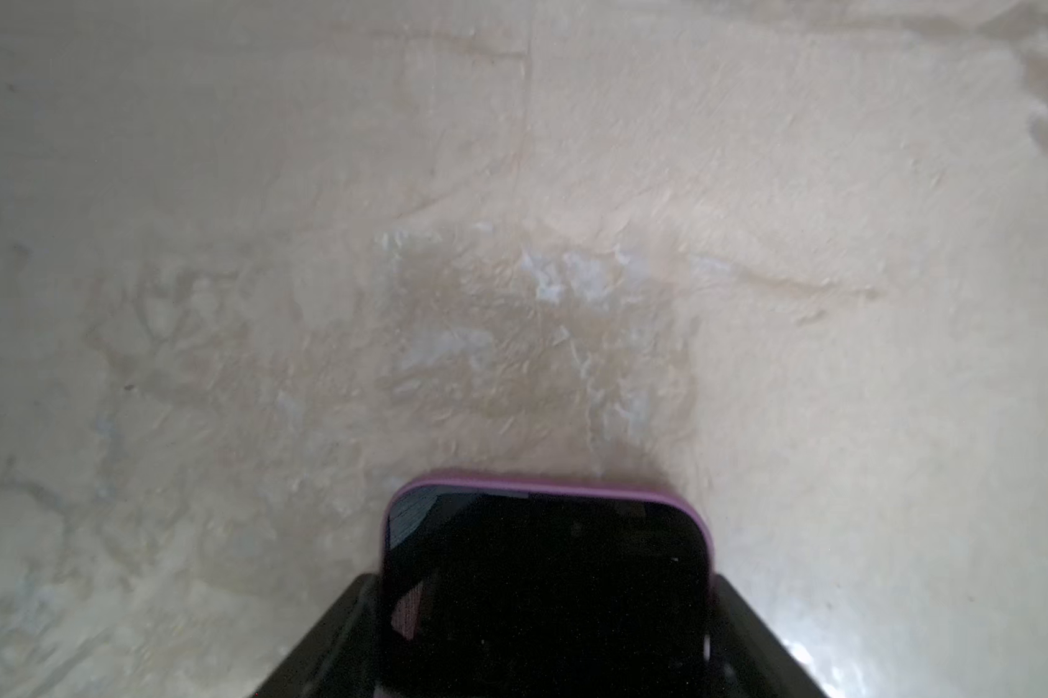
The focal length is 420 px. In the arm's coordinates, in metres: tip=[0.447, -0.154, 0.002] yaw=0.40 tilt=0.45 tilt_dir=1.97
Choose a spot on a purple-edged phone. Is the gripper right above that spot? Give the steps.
Purple-edged phone: pixel (544, 601)
Going straight down, the gripper lands at: (552, 596)
Error right in the image ≈ -0.002 m
Error up in the image ≈ 0.002 m
Image right, in the arm's axes = (cos(yaw), sin(yaw)) = (cos(0.40), sin(0.40)) = (0.921, 0.389)
Image up, in the arm's axes = (-sin(yaw), cos(yaw)) = (-0.389, 0.921)
Move = error right × image right + error up × image up = -0.002 × (0.921, 0.389) + 0.002 × (-0.389, 0.921) = (-0.003, 0.001) m
Target = tip + move = (0.447, -0.154) + (-0.003, 0.001) = (0.444, -0.153) m
Length of the move = √((-0.003)² + 0.001²) = 0.003 m
Lined up (within 0.02 m)? 0.003 < 0.02, so yes
